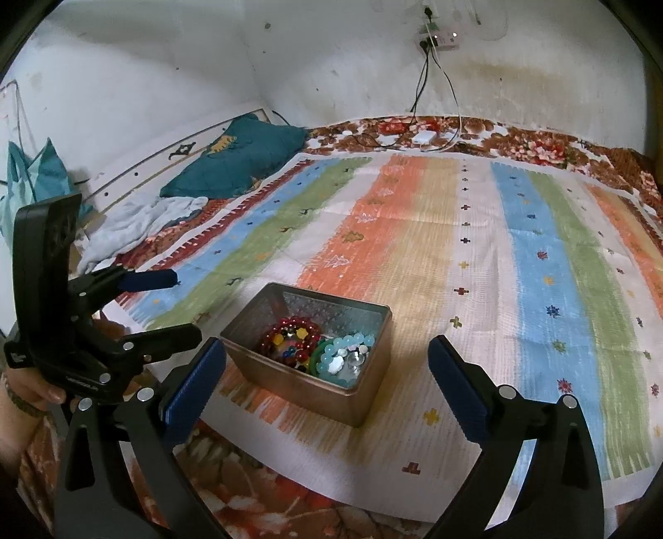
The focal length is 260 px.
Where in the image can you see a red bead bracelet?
(290, 321)

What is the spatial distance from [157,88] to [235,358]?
119.0 cm

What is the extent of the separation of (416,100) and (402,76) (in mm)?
128

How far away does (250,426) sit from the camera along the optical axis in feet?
0.676

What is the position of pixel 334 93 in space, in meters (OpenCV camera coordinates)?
(0.019, -0.873, 1.028)

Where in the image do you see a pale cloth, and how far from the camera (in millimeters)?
[137, 224], 623 millimeters

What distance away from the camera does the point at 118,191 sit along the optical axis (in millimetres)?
664

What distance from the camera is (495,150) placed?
0.668m

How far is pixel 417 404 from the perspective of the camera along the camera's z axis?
19.6 cm

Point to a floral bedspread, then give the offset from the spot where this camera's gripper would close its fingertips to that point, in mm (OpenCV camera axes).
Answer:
(249, 481), offset (-72, 145, 27)

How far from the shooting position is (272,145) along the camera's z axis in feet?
3.035

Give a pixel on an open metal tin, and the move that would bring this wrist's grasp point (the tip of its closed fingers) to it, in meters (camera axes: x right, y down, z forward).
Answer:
[298, 390], offset (-0.027, 0.061, 0.064)

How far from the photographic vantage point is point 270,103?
1.195 meters

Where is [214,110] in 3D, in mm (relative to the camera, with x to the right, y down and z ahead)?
(-560, -775, 951)

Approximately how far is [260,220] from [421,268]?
0.397m

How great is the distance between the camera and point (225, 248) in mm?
503

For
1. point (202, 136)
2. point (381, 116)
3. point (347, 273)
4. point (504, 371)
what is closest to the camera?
point (504, 371)

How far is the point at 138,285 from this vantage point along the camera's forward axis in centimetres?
17.9

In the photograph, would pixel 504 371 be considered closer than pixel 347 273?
Yes

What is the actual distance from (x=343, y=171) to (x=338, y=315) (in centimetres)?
57.7

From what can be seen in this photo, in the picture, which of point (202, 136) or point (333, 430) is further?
point (202, 136)

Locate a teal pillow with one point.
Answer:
[240, 162]

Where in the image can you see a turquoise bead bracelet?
[332, 346]
